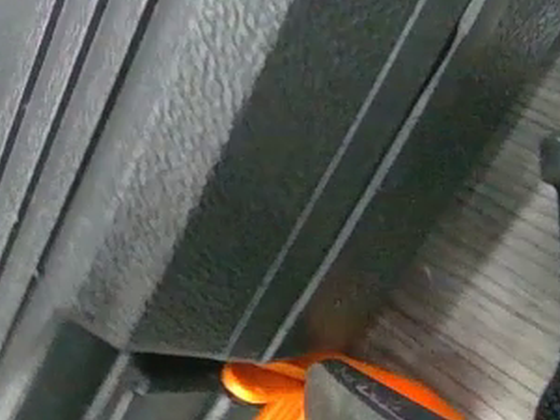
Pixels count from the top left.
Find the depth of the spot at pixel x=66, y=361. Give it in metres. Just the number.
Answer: 0.134
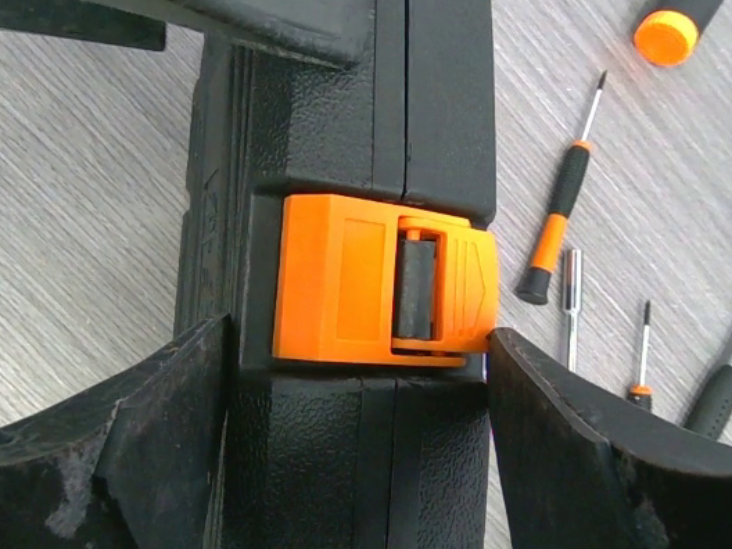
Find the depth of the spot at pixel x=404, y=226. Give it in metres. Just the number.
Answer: 0.136
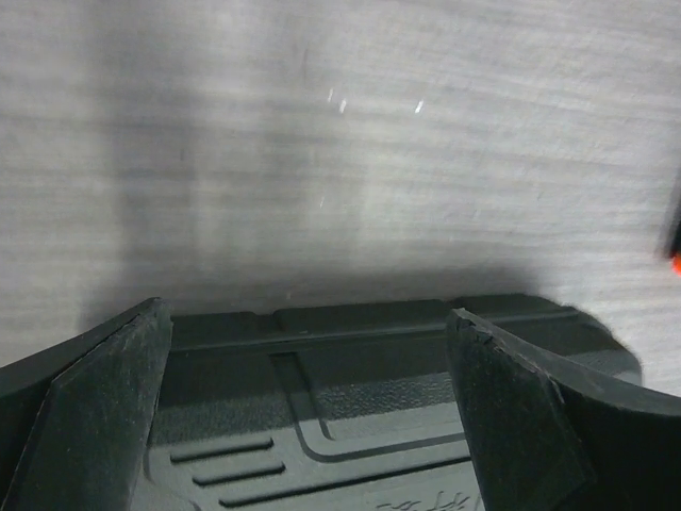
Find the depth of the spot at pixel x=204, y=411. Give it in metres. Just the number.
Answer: 0.140
